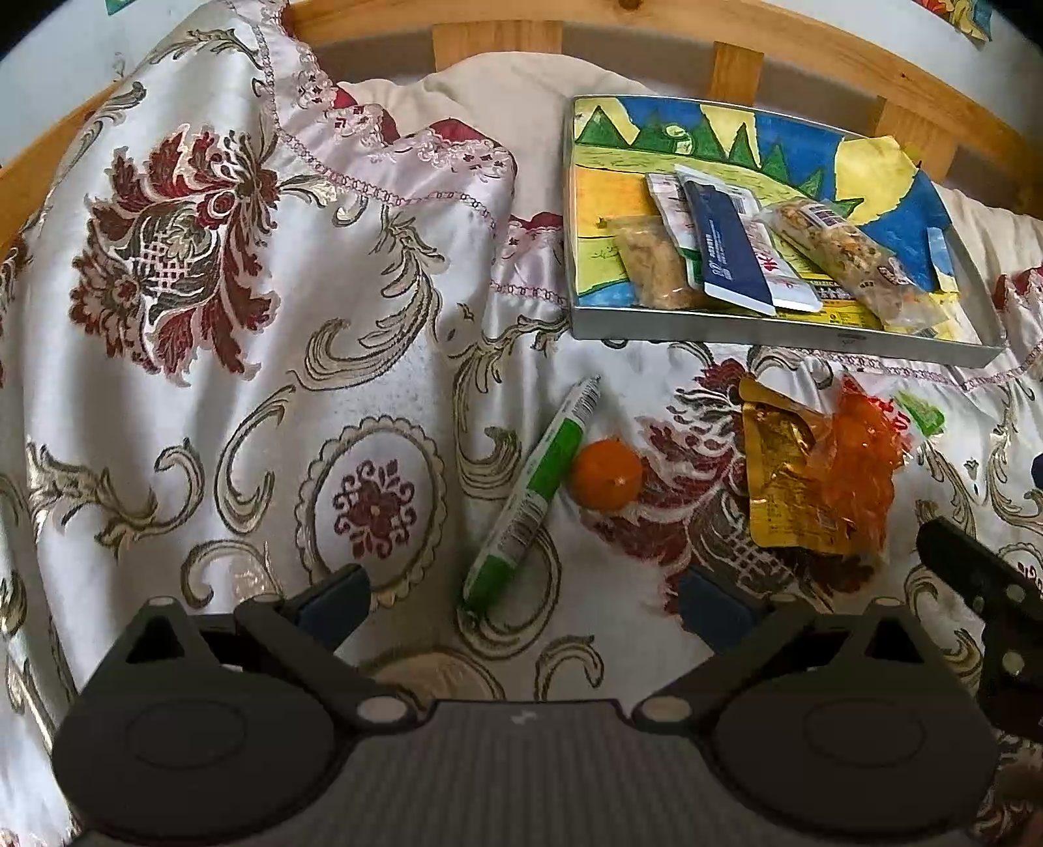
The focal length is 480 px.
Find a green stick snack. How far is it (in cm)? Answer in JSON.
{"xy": [535, 496], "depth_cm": 22.0}
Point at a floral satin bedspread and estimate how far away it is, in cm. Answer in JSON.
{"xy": [261, 391], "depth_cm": 22.3}
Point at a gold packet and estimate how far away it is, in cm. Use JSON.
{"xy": [783, 483], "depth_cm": 22.1}
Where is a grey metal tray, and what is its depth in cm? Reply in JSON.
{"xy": [770, 333], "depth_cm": 26.9}
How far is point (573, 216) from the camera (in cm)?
31.2
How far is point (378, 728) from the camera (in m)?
0.054
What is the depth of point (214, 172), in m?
0.200
